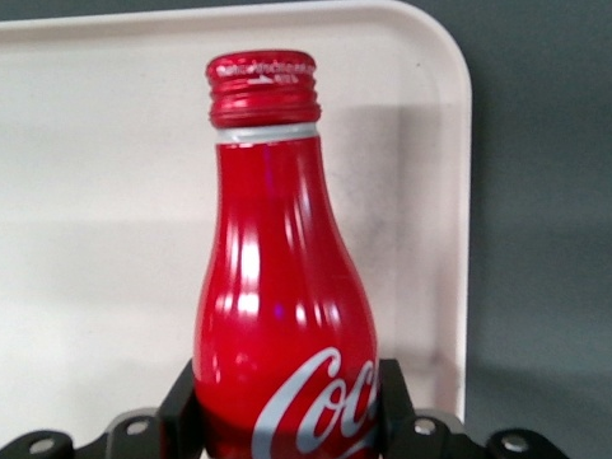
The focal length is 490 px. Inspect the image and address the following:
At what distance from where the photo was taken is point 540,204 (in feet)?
0.574

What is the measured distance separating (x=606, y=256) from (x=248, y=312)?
13.3 centimetres

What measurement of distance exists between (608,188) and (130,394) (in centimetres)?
20.6

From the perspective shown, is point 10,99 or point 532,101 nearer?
point 532,101

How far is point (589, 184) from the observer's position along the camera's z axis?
171mm

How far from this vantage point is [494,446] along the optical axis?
0.101 metres

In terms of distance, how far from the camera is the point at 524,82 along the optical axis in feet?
0.567

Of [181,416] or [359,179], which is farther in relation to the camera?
[359,179]

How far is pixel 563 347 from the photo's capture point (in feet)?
0.580

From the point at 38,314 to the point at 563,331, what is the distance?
215 millimetres

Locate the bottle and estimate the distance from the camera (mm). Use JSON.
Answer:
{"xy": [280, 317], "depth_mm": 116}

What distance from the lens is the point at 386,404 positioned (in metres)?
0.121

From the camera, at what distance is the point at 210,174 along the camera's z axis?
19.8cm

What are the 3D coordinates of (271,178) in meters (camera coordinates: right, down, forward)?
(-0.008, -0.012, 0.117)

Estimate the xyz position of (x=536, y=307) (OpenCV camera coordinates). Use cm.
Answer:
(8.4, 2.8, 17.8)

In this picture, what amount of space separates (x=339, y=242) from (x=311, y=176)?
0.060ft

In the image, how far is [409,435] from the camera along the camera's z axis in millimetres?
104

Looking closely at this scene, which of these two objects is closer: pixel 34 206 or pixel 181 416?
pixel 181 416
